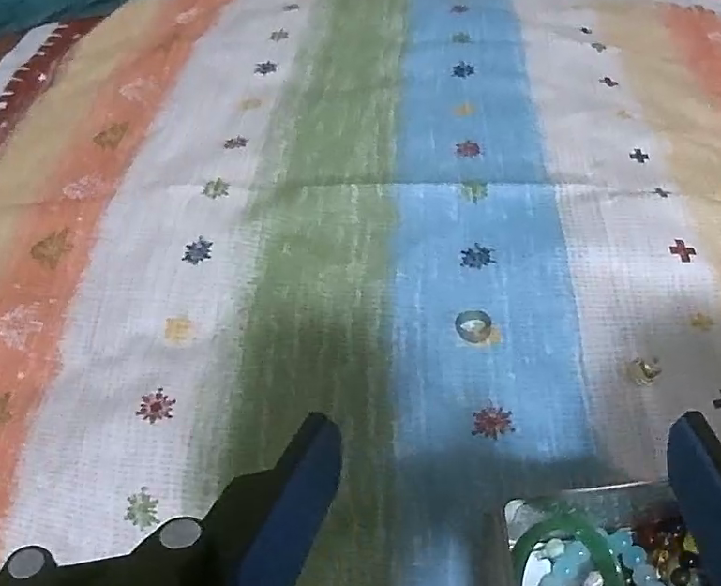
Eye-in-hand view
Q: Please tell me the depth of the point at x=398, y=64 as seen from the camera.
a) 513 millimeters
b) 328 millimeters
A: a)
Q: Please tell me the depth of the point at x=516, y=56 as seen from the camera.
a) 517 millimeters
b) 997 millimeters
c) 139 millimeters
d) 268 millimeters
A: a)
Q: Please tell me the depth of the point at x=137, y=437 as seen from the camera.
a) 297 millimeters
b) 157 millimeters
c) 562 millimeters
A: a)
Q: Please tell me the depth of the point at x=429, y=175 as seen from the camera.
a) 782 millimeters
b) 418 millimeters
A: b)
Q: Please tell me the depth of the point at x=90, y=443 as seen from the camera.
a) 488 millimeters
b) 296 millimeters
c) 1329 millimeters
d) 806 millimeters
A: b)
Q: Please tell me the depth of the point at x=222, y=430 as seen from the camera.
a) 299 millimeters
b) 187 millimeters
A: a)
